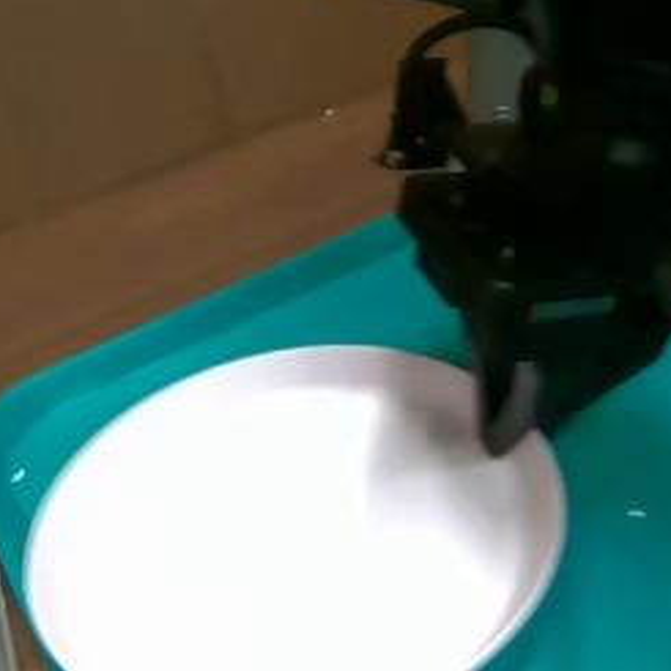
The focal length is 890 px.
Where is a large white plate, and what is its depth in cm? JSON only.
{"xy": [294, 557], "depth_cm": 31.7}
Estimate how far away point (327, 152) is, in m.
0.623
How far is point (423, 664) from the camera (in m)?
0.272
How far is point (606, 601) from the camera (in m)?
0.287
